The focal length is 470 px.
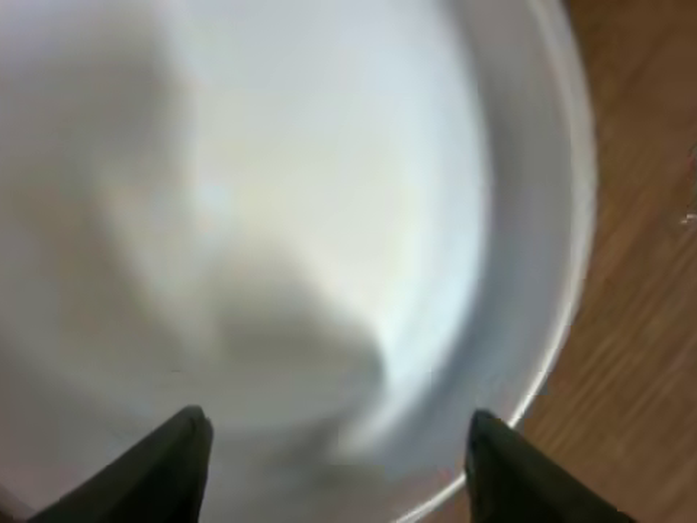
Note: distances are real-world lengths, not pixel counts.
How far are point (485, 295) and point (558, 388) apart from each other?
35 mm

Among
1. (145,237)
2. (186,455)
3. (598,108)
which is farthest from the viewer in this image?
(145,237)

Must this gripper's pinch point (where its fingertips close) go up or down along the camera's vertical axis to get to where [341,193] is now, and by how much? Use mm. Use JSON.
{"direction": "up", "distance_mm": 53}

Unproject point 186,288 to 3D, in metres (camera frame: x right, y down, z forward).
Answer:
(-0.051, 0.008, 0.145)

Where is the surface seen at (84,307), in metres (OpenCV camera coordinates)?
(-0.084, 0.015, 0.147)

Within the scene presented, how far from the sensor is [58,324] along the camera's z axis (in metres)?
0.15

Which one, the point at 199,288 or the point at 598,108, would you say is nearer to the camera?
the point at 598,108

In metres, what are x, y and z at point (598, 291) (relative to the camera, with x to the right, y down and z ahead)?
(0.066, 0.008, 0.127)

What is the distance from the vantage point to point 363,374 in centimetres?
14.2

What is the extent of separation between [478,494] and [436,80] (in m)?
0.10

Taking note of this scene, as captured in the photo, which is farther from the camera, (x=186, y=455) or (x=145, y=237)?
(x=145, y=237)

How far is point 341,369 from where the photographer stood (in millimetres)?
143

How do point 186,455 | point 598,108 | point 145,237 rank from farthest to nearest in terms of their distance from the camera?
point 145,237, point 598,108, point 186,455

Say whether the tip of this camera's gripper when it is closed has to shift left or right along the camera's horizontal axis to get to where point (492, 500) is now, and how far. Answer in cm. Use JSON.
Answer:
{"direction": "right", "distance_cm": 2.8}

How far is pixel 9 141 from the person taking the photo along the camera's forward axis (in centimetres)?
13.9

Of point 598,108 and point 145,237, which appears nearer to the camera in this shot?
point 598,108

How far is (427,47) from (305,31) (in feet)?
0.10

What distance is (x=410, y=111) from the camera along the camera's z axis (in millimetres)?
123

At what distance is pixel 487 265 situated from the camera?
12.8cm

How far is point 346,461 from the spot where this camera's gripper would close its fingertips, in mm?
58

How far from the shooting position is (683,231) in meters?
0.12

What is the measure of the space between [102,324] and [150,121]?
0.216 ft

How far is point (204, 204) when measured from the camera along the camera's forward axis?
0.447 ft

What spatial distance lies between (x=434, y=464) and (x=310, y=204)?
0.08 meters

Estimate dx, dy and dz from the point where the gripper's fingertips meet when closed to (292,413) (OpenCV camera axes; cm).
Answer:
(-1.4, 1.3, 5.1)

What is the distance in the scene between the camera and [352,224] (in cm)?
13.1

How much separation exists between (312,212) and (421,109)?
0.04 meters
